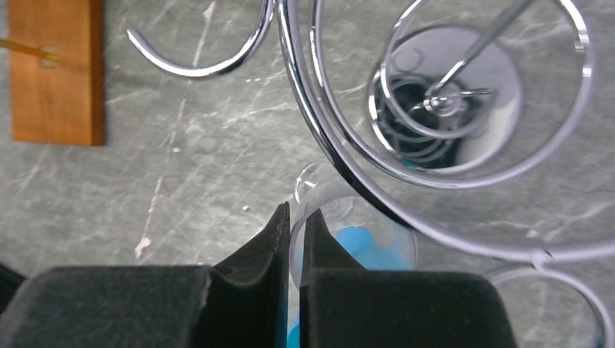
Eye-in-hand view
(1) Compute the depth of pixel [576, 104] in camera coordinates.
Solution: 11 inches
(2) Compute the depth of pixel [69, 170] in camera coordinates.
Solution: 16 inches
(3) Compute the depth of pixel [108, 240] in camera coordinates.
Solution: 16 inches
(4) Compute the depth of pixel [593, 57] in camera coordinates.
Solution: 11 inches
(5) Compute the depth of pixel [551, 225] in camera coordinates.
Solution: 12 inches
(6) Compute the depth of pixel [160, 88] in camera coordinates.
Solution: 15 inches
